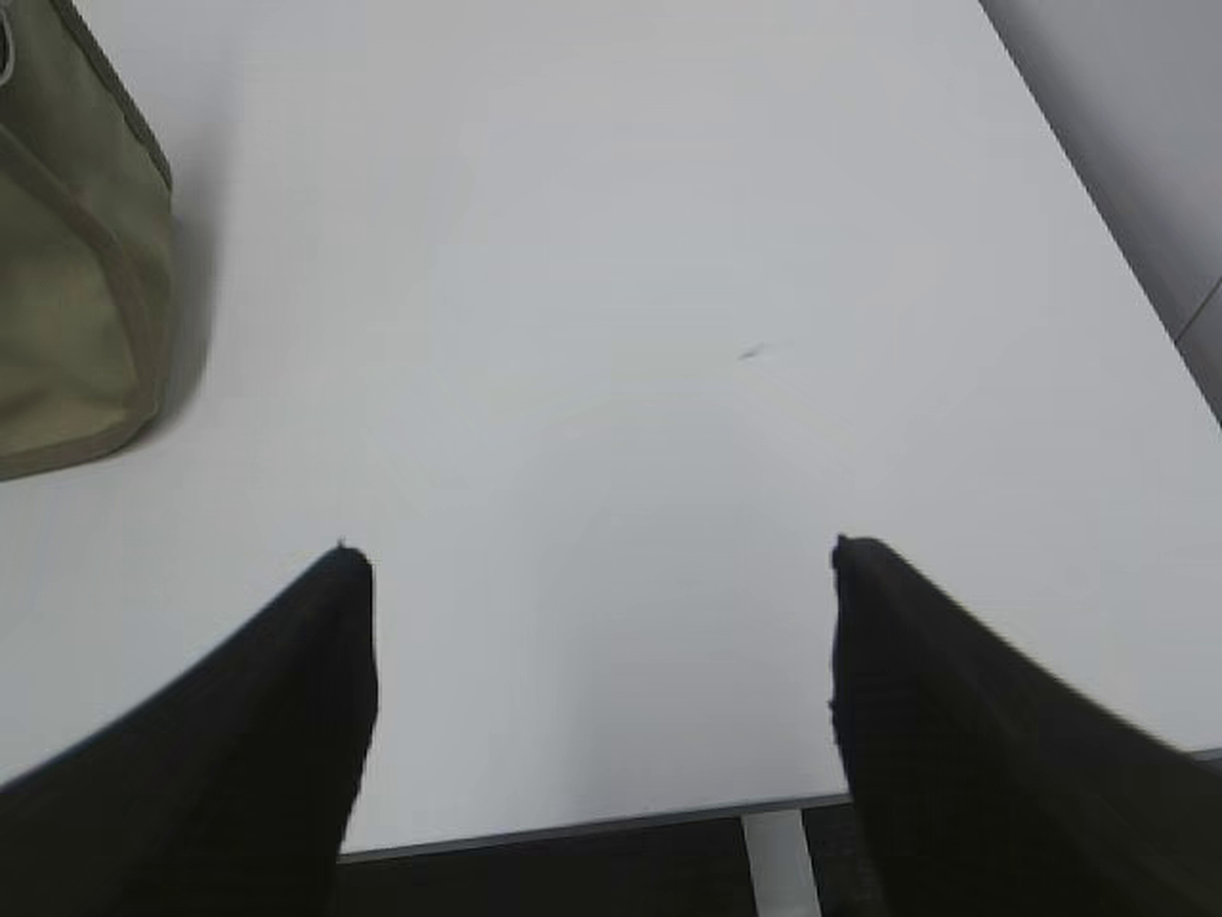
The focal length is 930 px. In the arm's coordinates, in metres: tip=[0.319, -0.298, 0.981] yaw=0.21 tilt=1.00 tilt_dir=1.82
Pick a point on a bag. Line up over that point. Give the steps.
Bag: at (77, 268)
Going straight down, the gripper lands at: (636, 861)
Error right in the image ≈ -0.201 m
Error up in the image ≈ 0.198 m
Image right, in the arm's axes = (cos(yaw), sin(yaw)) = (cos(0.21), sin(0.21)) = (0.978, 0.208)
Image up, in the arm's axes = (-sin(yaw), cos(yaw)) = (-0.208, 0.978)
Move = error right × image right + error up × image up = -0.201 × (0.978, 0.208) + 0.198 × (-0.208, 0.978) = (-0.238, 0.152) m
Goal = tip + move = (0.319, -0.298) + (-0.238, 0.152) = (0.081, -0.146) m
Distance to move = √((-0.238)² + 0.152²) = 0.282 m
Lined up before the move (within 0.02 m)? 0.282 ≥ 0.02, so no
